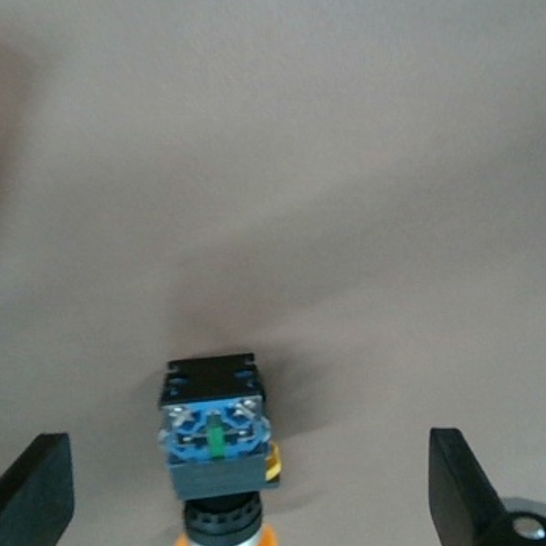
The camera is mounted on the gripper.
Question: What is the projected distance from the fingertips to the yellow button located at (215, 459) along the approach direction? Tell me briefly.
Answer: Around 3.8cm to go.

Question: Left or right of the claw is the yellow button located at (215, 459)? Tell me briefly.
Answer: Should be left.

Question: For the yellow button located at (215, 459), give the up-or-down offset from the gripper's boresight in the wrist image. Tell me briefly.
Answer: The yellow button located at (215, 459) is 2.4cm down.

